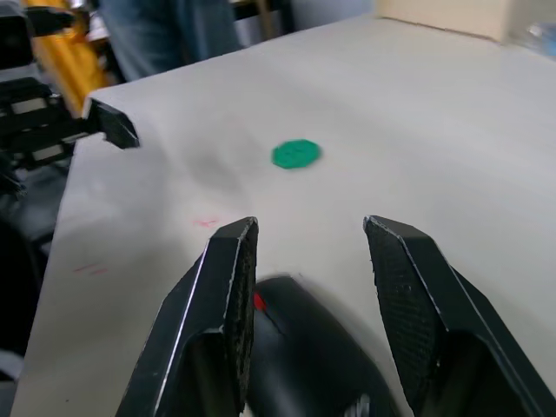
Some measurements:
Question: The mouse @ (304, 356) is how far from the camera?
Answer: approximately 15.9 centimeters

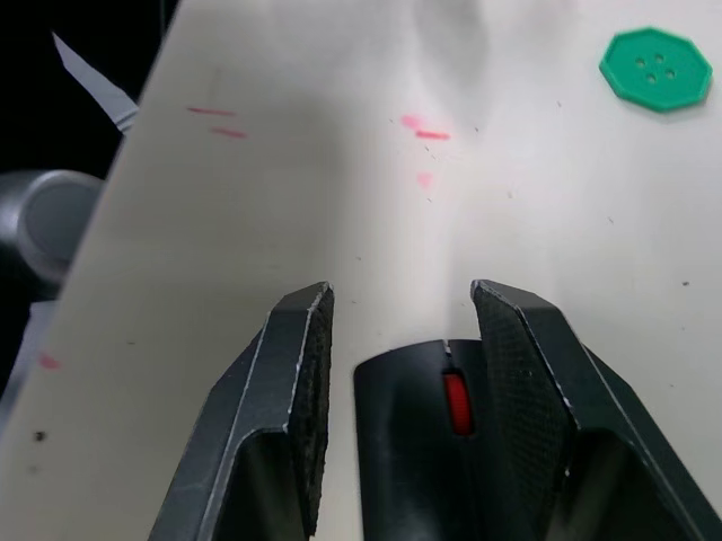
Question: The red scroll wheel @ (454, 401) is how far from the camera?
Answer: approximately 12.2 centimeters

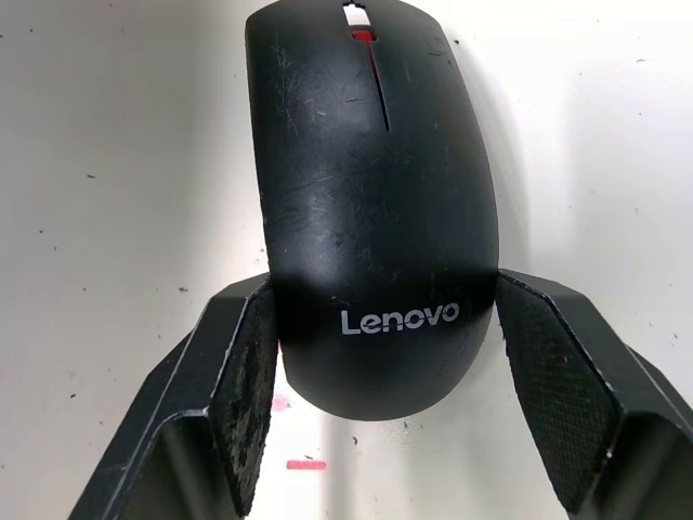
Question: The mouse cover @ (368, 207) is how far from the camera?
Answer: approximately 9.8 centimeters

